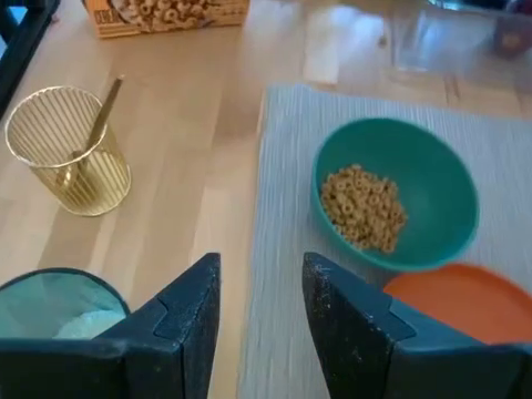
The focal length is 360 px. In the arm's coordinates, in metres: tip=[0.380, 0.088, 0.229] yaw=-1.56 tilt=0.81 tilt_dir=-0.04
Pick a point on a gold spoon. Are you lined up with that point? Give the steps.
Gold spoon: at (67, 176)
Spot straight below the gripper: (227, 342)
Gap right in the image ~ -0.137 m
Gap up in the image ~ 0.120 m
Image right, in the arm's axes = (cos(yaw), sin(yaw)) = (cos(-1.56), sin(-1.56)) = (0.011, -1.000)
Image up, in the arm's axes = (-sin(yaw), cos(yaw)) = (1.000, 0.011)
Move = gap right * image right + gap up * image up = -0.137 * (0.011, -1.000) + 0.120 * (1.000, 0.011) = (0.118, 0.138) m
New position = tip + move = (0.380, 0.088) + (0.118, 0.138) = (0.498, 0.226) m
Length of the move = sqrt(0.118**2 + 0.138**2) = 0.182 m
Lined up (within 0.02 m)? 0.182 >= 0.02, so no
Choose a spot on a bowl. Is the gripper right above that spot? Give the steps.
Bowl: at (397, 150)
Spot straight below the gripper: (227, 342)
Gap right in the image ~ 0.171 m
Gap up in the image ~ 0.178 m
Image right, in the arm's axes = (cos(yaw), sin(yaw)) = (cos(-1.56), sin(-1.56)) = (0.011, -1.000)
Image up, in the arm's axes = (-sin(yaw), cos(yaw)) = (1.000, 0.011)
Move = gap right * image right + gap up * image up = 0.171 * (0.011, -1.000) + 0.178 * (1.000, 0.011) = (0.180, -0.169) m
New position = tip + move = (0.380, 0.088) + (0.180, -0.169) = (0.560, -0.081) m
Length of the move = sqrt(0.180**2 + (-0.169)**2) = 0.247 m
Lined up (within 0.02 m)? 0.247 >= 0.02, so no
